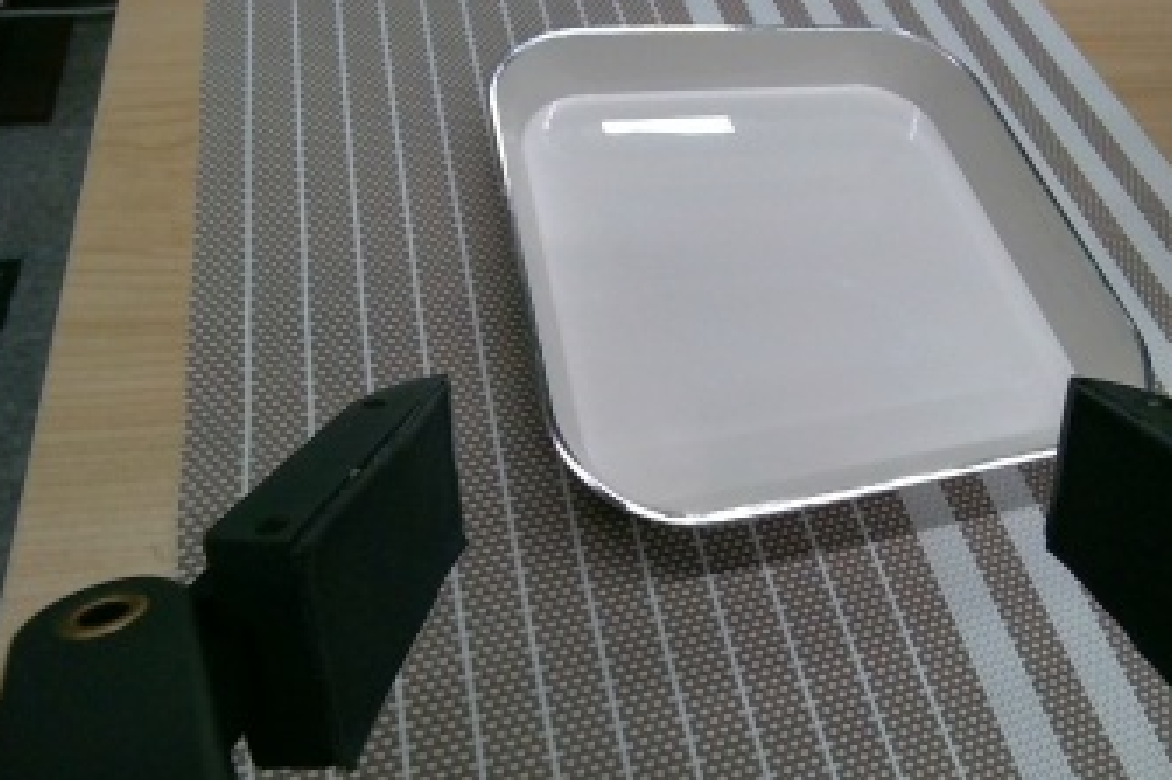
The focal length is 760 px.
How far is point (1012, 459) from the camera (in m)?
0.17
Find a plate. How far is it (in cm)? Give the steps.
Position in the image: (771, 285)
Edges: (529, 299), (1055, 197)
Apparent size = sqrt((1055 - 529)**2 + (299 - 197)**2) = 536 px
Physical size ~ 15.0 cm
Depth = focal length * physical size / apparent size = 760 * 15.0 / 536 = 21.3 cm
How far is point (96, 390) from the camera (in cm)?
16.2
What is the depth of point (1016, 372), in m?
0.20
